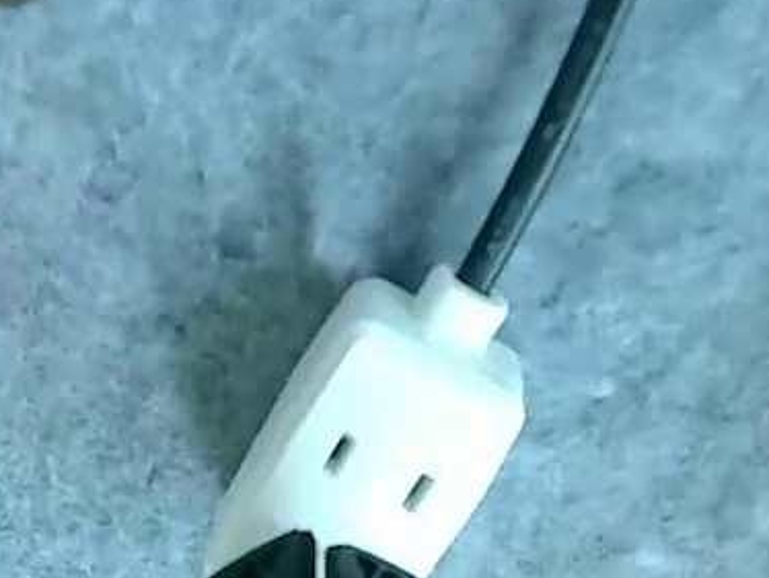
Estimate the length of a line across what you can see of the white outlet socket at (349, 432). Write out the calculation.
Actual span ≈ 3.2 cm
Edges: (280, 392), (476, 505)
Apparent span = sqrt((476 - 280)^2 + (505 - 392)^2) = 226 px
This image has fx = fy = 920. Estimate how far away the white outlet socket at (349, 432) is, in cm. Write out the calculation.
Depth = focal length * actual span / apparent span = 920 * 3.2 / 226 = 13.0 cm
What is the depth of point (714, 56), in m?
0.121
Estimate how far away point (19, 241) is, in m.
0.134
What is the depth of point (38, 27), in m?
0.121
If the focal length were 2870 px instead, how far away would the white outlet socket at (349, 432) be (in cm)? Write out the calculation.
Depth = focal length * actual span / apparent span = 2870 * 3.2 / 226 = 40.6 cm
